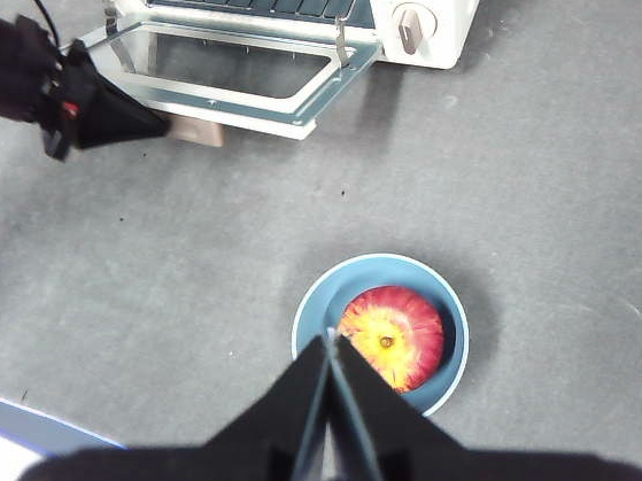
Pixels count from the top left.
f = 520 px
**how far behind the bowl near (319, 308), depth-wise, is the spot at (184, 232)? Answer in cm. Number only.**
10.0

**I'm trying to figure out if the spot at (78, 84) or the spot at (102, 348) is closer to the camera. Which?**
spot at (78, 84)

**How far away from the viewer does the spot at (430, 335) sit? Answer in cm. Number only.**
34.2

